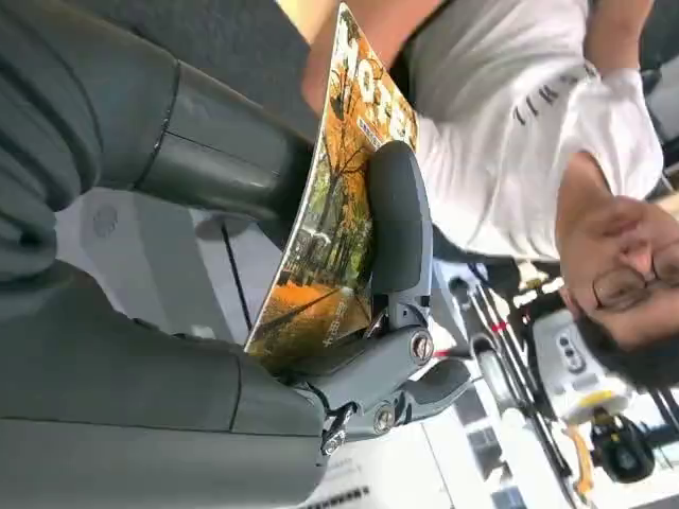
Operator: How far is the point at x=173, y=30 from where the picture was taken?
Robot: 1.34m
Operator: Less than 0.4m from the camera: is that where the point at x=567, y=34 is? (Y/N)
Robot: N
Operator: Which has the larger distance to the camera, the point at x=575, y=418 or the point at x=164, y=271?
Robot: the point at x=575, y=418
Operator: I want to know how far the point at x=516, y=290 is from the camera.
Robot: 1.71m
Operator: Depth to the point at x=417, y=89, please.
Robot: 0.78m
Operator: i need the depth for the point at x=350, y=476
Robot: 4.89m
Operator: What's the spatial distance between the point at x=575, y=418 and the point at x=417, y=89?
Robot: 1.33m
